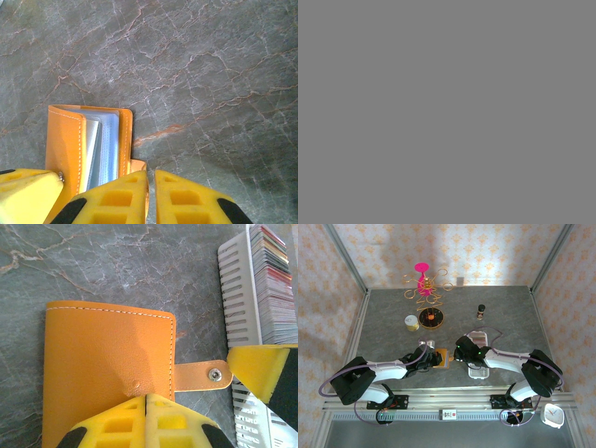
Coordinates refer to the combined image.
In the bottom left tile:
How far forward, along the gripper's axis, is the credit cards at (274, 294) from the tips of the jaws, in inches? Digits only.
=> 4.8
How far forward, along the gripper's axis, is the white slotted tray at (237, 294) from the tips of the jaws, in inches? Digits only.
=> 5.3
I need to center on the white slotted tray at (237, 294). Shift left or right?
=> right
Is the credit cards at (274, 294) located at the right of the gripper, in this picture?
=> yes
